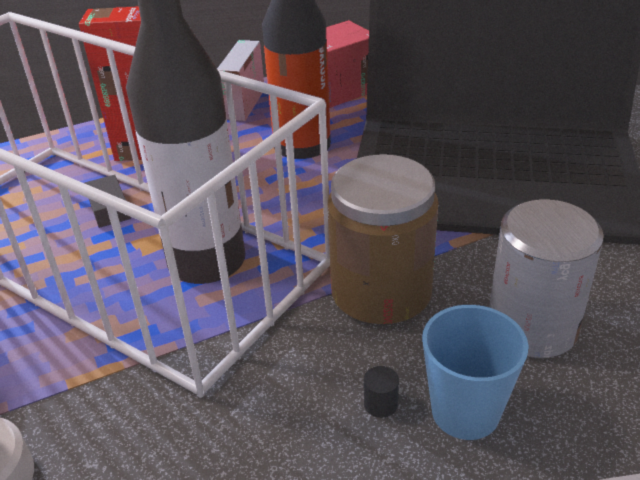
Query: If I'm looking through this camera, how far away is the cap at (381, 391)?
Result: Approx. 52.7 cm
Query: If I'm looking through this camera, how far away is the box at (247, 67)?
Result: Approx. 89.1 cm
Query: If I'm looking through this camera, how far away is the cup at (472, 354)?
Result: Approx. 54.2 cm
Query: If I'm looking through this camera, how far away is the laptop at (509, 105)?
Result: Approx. 83.9 cm
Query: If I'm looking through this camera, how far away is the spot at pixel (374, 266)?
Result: Approx. 57.1 cm
